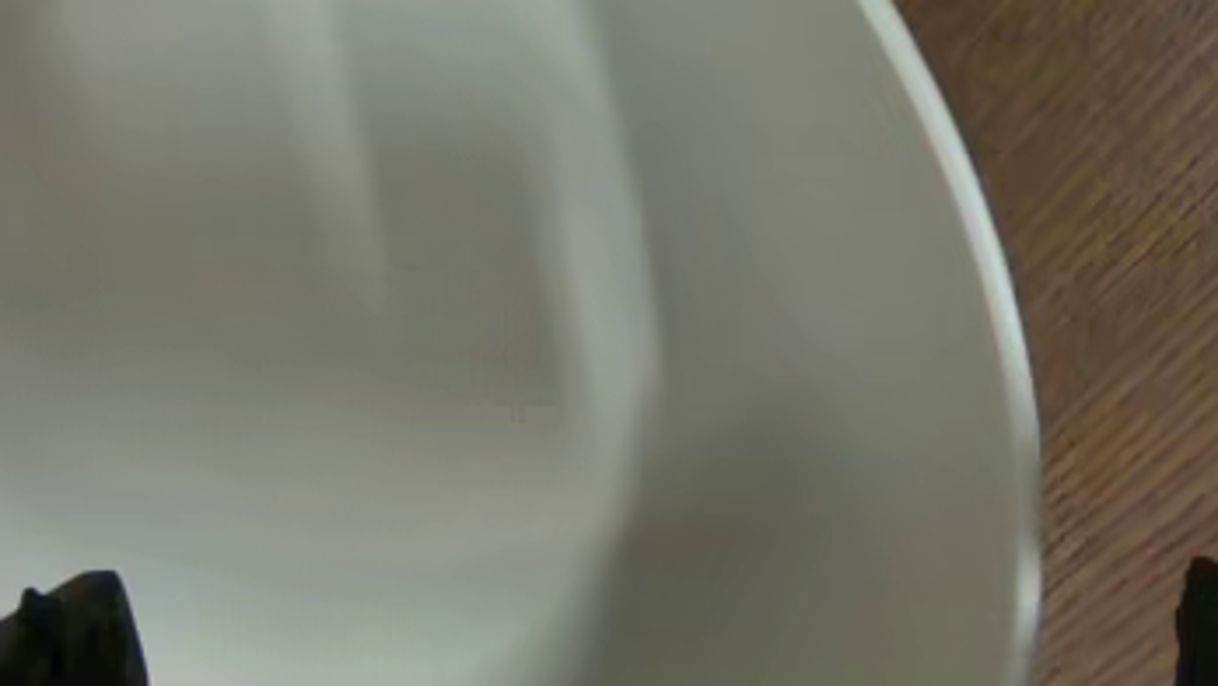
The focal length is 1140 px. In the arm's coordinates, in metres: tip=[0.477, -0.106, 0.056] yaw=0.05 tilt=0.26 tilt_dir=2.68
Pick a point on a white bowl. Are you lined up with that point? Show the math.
White bowl: at (246, 176)
Where the gripper would land: (734, 351)
Gap right in the picture ~ -0.071 m
Gap up in the picture ~ 0.020 m
Picture right, in the arm's axes = (cos(yaw), sin(yaw)) = (cos(0.05), sin(0.05)) = (0.999, 0.050)
Picture up, in the arm's axes = (-sin(yaw), cos(yaw)) = (-0.050, 0.999)
Move = gap right * picture right + gap up * picture up = -0.071 * (0.999, 0.050) + 0.020 * (-0.050, 0.999) = (-0.072, 0.016) m
Goal = tip + move = (0.477, -0.106) + (-0.072, 0.016) = (0.405, -0.090) m
Distance to move = sqrt((-0.072)**2 + 0.016**2) = 0.074 m
Lined up (within 0.02 m)? 0.074 >= 0.02, so no
